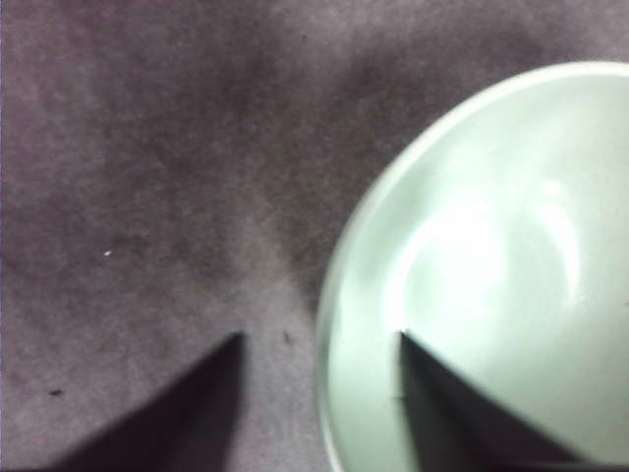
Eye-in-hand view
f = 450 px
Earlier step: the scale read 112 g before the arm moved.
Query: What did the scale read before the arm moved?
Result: 112 g
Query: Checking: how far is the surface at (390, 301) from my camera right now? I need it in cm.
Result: The surface at (390, 301) sits 14.5 centimeters from the camera.
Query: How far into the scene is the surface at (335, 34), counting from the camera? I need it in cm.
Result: Along the camera's viewing axis, the surface at (335, 34) is 14.4 centimeters out.
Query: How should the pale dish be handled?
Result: Grip its rim gently and keep it level
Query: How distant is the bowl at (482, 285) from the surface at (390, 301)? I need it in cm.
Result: Taking depth into account, the surface at (390, 301) and the bowl at (482, 285) are 3.3 centimeters apart.
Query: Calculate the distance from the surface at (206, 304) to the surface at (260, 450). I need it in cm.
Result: The estimated distance from the surface at (260, 450) to the surface at (206, 304) is 5.5 centimeters.
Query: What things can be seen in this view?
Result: A pale green-white dish, a dark mottled surface and blurry dark gripper fingers
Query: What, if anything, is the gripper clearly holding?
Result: Nothing clearly held; its fingers are near the dish's rim
